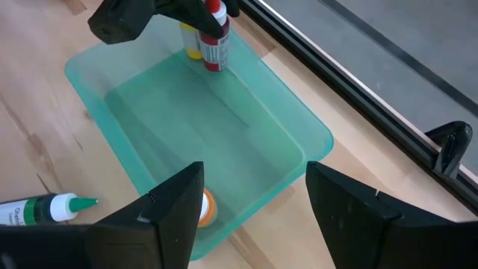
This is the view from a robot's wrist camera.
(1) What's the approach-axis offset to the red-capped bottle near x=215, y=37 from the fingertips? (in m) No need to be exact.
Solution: 0.18
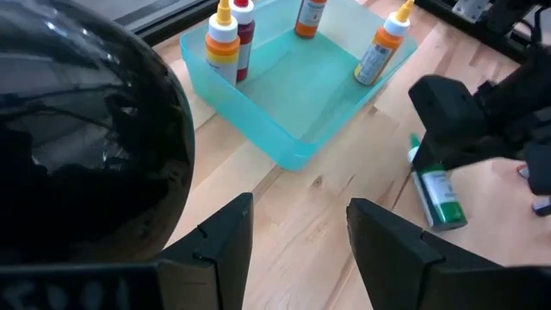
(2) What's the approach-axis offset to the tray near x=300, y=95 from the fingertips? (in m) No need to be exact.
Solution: 0.28
